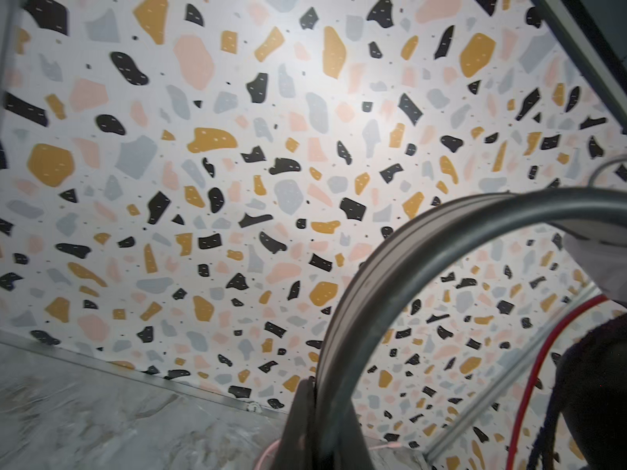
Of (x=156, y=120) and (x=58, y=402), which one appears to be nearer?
(x=156, y=120)

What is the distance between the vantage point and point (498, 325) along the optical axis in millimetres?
679

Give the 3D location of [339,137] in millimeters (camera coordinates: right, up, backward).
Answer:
(46, 159, -469)

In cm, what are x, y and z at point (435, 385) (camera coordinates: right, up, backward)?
(35.4, -40.8, -72.9)

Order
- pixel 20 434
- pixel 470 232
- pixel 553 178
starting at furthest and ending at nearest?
pixel 553 178
pixel 20 434
pixel 470 232

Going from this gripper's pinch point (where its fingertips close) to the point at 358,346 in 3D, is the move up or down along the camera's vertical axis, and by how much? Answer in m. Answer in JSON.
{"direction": "up", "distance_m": 0.030}

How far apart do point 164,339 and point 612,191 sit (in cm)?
67.7

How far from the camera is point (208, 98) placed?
423 mm

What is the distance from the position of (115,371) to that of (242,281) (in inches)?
12.62

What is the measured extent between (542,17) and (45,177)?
2.783 feet

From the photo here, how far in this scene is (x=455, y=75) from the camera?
45.9cm

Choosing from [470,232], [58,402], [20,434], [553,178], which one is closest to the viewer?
[470,232]

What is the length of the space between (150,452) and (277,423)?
10.75 inches

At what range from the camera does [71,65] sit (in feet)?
1.28

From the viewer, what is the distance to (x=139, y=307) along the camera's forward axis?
0.54 m

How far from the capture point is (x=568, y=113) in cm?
50.9

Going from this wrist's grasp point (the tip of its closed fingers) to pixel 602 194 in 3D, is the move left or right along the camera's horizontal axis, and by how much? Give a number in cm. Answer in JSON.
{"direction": "right", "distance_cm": 6.8}

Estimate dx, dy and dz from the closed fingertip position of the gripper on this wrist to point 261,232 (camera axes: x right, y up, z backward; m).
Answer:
(-0.103, 0.059, -0.422)

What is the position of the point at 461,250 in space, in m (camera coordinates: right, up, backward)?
(0.035, -0.004, -0.060)

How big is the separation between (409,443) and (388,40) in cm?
101.1

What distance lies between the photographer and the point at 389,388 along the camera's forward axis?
2.338ft

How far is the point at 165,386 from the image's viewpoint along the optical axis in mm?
590

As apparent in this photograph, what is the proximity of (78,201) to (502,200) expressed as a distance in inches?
22.92

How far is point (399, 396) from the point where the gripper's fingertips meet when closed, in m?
0.78

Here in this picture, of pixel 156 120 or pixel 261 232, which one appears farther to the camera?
pixel 261 232

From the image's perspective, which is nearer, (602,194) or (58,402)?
(602,194)

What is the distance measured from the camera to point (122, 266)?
1.647 ft
